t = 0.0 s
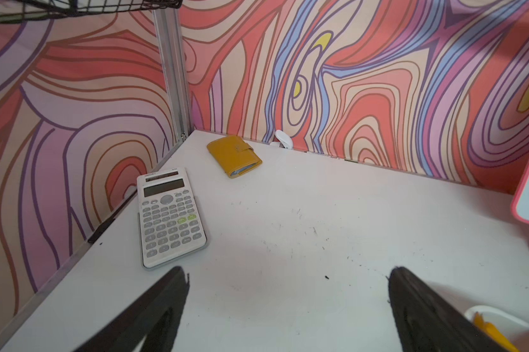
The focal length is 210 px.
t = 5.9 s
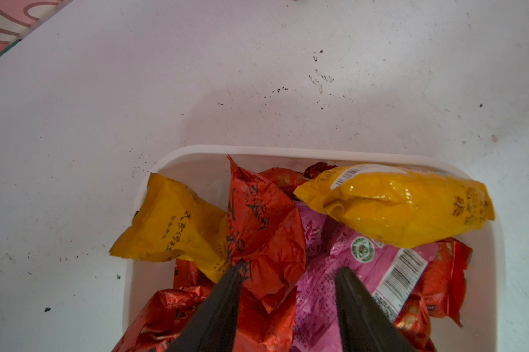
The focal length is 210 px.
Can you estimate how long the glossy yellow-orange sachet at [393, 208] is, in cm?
10.6cm
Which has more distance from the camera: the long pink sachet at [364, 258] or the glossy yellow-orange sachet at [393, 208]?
the long pink sachet
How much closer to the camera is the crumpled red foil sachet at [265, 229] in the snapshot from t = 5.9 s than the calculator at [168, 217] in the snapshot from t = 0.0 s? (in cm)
20.3cm
